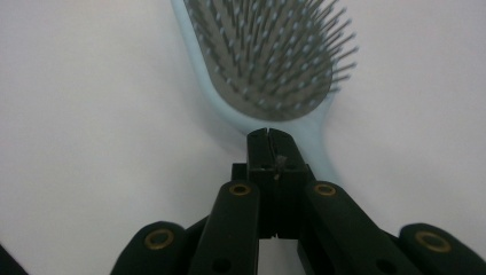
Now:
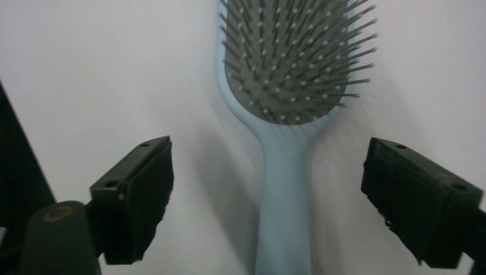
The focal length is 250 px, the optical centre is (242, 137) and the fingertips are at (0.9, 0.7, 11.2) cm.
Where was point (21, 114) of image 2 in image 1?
out of view
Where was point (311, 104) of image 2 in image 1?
[310, 90]
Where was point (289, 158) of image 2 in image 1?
[310, 150]
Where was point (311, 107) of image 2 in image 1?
[311, 93]
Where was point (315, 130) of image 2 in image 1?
[321, 114]
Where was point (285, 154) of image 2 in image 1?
[306, 148]
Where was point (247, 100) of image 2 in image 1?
[247, 106]
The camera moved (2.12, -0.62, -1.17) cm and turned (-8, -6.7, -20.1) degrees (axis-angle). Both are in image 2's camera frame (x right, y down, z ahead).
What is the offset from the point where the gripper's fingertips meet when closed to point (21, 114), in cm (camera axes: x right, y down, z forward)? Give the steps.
In image 1: out of view, so can't triangulate
Depth ≈ 13.8 cm
Right of the camera ≈ -12.4 cm
Down from the camera ≈ -1.3 cm
From the fingertips = (right, down, depth) - fingertips = (-12.4, -1.3, 13.8) - (0.9, 0.7, 11.2) = (-13.3, -2.0, 2.6) cm
Between the fingers? no
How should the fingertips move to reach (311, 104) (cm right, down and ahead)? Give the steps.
In image 1: (310, 90)
Lens distortion: small
Without the rotation = (310, 90) rotated by (8, 6.7, 20.1) degrees = (364, 84)
Shift in x = 364 - 311 = 53 px
Pixels from centre = 364 - 242 = 122 px
Depth = (focal length × move right - pixels from centre × move ahead) / shift = (250 × 2.12 - 122 × (-1.17)) / 53 = (530 - (-142.74)) / 53 = 672.74 / 53 = 12.7 cm
Right of the camera = (x - centre x) × depth / focal length = (311 - 242) × 12.7 / 250 = 3.5 cm
Down from the camera = (y - centre y) × depth / focal length = (104 - 137) × 12.7 / 250 = -1.7 cm
From the fingertips = (right, down, depth) - fingertips = (3.5, -1.7, 12.7) - (0.9, 0.7, 11.2) = (2.6, -2.4, 1.5) cm
Between the fingers? no
